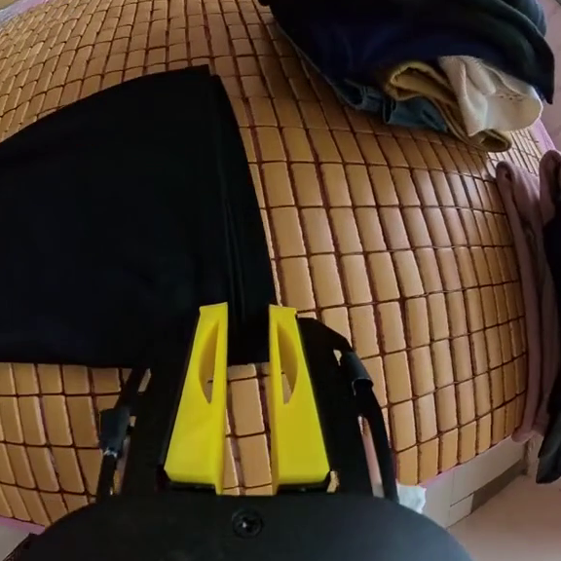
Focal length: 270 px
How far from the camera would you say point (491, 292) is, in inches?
approx. 9.8 in
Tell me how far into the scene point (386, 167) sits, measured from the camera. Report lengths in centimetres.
approx. 25.3 cm
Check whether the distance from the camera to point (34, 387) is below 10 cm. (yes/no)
no
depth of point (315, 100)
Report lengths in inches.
approx. 10.2 in
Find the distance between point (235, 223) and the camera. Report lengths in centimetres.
approx. 20.1 cm
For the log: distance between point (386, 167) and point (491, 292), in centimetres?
approx. 17.1 cm
